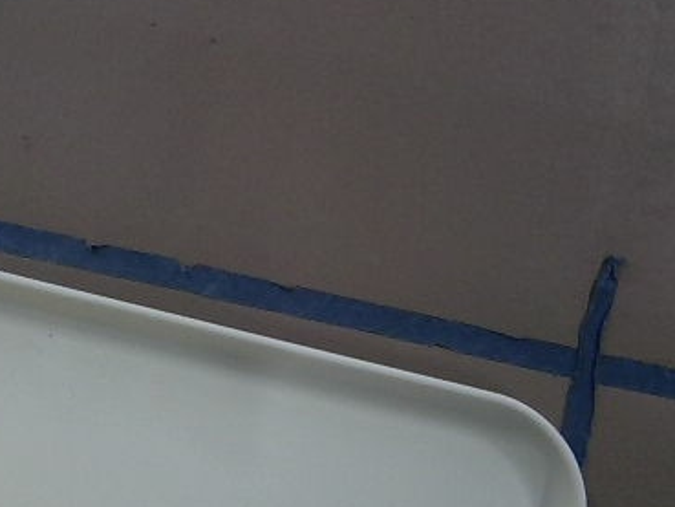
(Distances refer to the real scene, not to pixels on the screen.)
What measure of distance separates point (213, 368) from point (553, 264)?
0.380 feet

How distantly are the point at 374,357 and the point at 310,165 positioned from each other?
6.7 cm

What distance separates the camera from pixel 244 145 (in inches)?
11.22

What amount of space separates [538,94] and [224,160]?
4.26 inches

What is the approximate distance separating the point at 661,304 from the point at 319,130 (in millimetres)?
126

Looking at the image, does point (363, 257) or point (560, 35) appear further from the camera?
point (560, 35)

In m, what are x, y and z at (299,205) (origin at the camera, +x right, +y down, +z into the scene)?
(-0.013, -0.015, 0.282)

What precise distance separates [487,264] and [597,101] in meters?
0.068

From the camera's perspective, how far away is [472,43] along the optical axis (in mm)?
299

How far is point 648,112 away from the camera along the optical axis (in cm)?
29.7

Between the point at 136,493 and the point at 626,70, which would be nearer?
the point at 136,493

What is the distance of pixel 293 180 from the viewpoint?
28.3cm

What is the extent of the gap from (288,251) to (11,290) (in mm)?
88

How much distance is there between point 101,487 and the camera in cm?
25.5

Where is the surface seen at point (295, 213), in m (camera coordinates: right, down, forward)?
(-0.014, -0.013, 0.281)

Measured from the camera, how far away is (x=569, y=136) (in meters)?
0.293

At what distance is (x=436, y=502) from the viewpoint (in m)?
0.261

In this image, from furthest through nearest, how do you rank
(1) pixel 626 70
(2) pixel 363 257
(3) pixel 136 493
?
(1) pixel 626 70
(2) pixel 363 257
(3) pixel 136 493

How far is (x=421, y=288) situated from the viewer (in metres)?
0.278

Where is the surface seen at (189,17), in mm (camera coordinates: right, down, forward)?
(-50, -79, 294)

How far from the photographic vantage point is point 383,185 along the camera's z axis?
285 mm

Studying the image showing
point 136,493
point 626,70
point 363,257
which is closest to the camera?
point 136,493

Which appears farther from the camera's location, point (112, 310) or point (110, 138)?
point (110, 138)
